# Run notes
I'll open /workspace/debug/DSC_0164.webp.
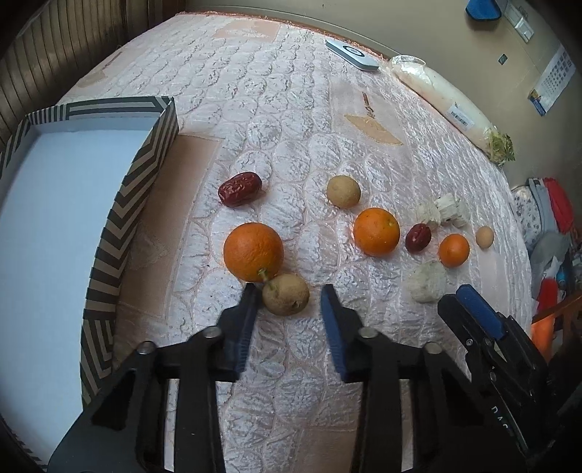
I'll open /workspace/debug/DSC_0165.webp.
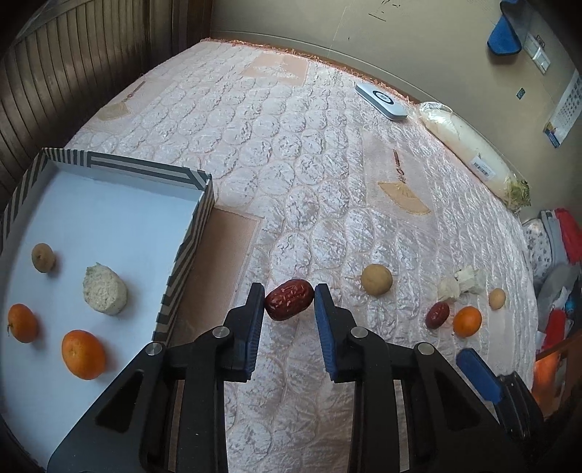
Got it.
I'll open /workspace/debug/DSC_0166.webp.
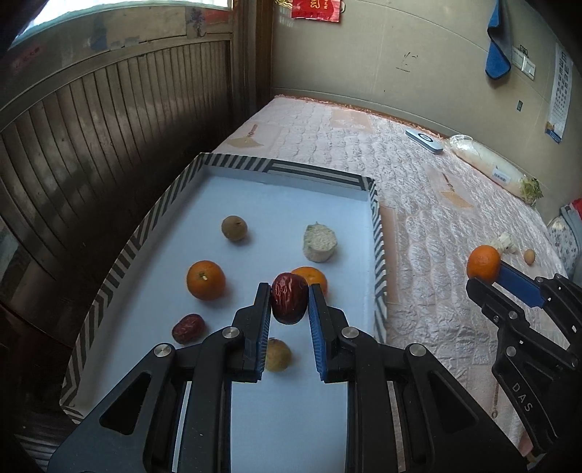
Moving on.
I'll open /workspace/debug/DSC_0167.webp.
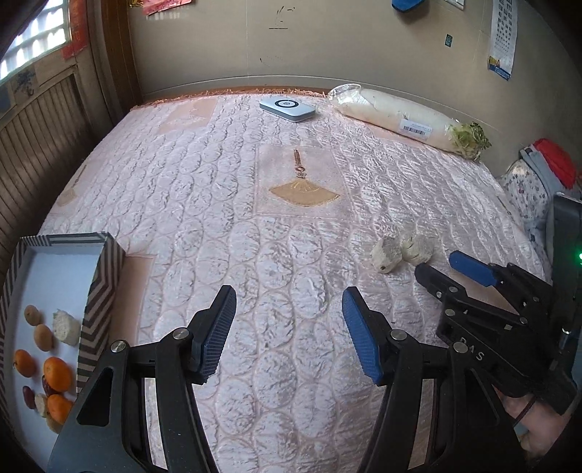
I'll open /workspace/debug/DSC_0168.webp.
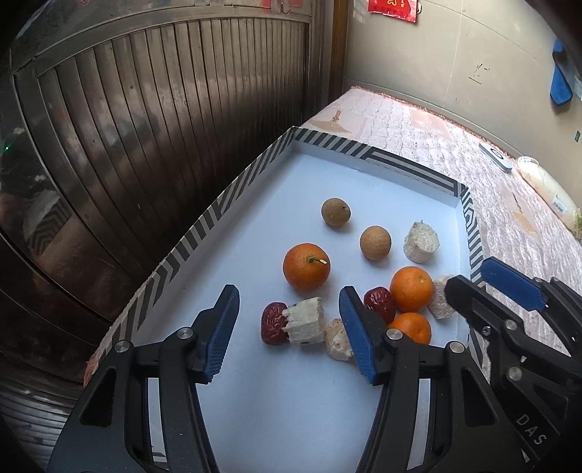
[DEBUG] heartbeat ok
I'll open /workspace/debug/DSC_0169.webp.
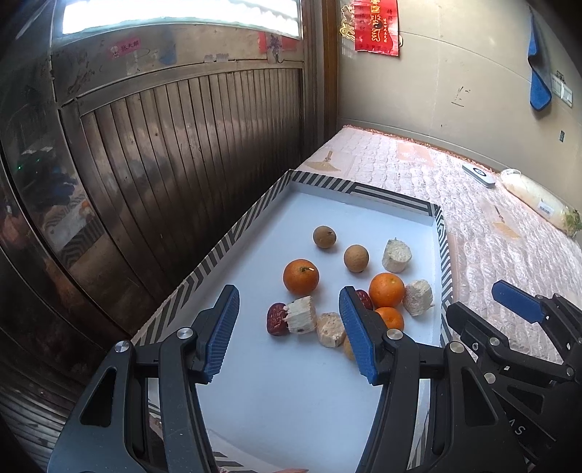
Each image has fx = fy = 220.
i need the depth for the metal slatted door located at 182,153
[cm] approx. 29.3 cm
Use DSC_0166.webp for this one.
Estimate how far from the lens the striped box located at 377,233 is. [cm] approx. 20.5 cm
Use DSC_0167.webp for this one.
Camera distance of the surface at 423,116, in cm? approx. 29.3 cm
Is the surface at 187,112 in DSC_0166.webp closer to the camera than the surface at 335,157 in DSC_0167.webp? no
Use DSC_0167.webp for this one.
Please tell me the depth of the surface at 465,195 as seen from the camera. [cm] approx. 26.3 cm
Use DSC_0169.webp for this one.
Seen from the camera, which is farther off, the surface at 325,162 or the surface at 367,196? the surface at 325,162
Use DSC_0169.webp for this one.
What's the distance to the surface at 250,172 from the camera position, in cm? approx. 47.9 cm
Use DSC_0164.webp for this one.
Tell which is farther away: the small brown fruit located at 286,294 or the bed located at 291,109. the bed
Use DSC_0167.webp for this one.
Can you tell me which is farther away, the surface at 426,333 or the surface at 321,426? the surface at 426,333
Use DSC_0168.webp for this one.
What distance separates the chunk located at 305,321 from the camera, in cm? approx. 12.1 cm
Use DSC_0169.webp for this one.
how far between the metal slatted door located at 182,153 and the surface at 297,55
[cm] approx. 45.3 cm
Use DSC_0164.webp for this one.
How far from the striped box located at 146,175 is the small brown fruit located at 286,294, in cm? approx. 11.1 cm
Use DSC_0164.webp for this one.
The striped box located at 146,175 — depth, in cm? approx. 11.6 cm
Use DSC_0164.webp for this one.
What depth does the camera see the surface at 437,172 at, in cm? approx. 22.9 cm
